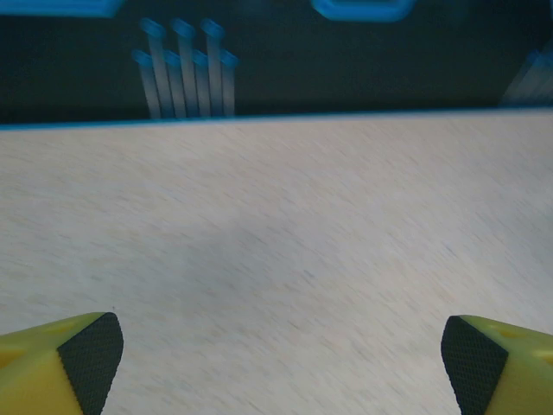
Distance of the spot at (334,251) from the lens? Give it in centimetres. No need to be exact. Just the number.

37

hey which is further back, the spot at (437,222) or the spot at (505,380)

spot at (437,222)

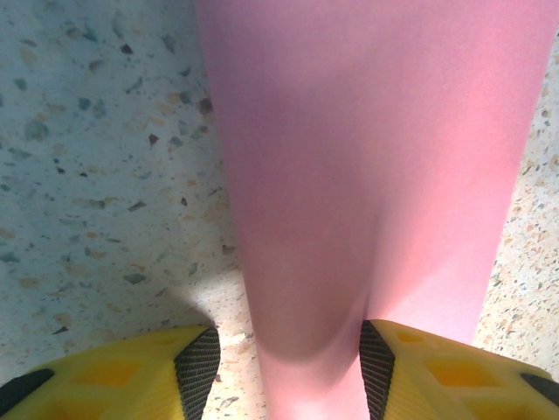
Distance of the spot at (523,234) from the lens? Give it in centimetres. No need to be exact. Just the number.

12

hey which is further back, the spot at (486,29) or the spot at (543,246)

spot at (543,246)

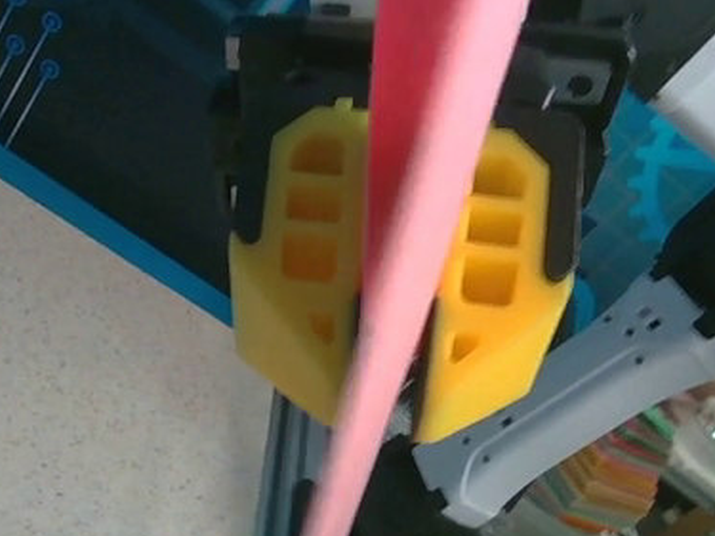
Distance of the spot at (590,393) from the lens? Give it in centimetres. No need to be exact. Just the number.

44

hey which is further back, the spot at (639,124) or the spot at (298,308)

spot at (639,124)

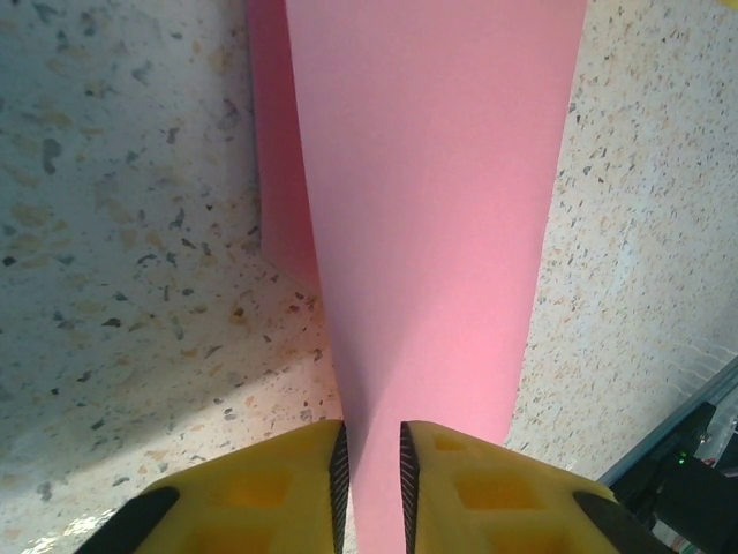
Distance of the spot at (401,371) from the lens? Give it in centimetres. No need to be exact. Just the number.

13

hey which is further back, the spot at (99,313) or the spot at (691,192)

spot at (691,192)

